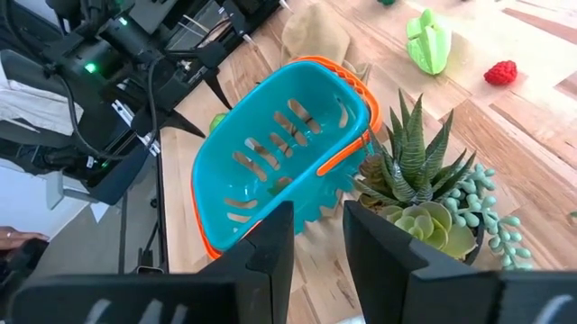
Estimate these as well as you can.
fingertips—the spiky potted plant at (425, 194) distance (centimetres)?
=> 13.5 centimetres.
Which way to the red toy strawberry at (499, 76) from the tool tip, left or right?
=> Right.
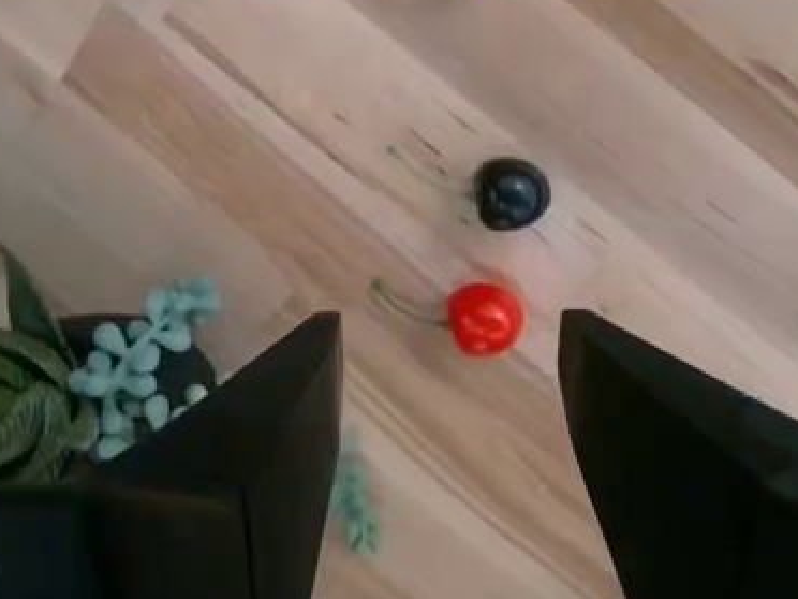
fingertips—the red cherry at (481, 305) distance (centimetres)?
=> 12.9 centimetres.
